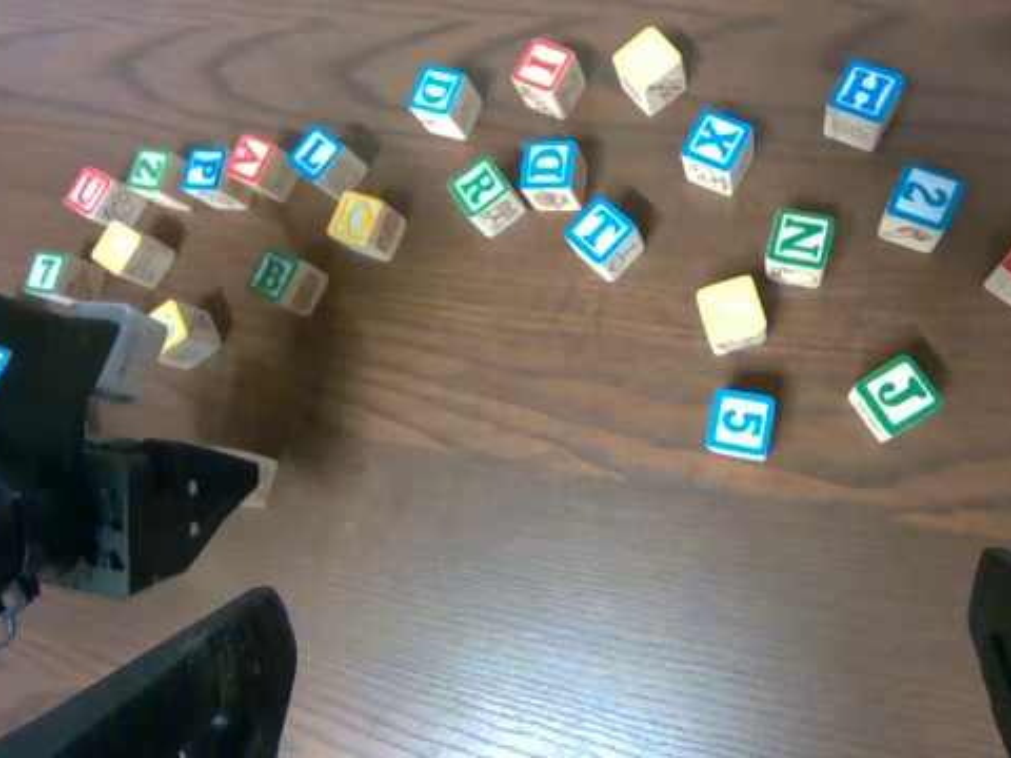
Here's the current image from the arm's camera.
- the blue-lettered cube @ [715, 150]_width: 3.6 centimetres.
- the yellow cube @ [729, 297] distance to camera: 35.2 centimetres.
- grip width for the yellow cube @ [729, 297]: 3.1 centimetres.
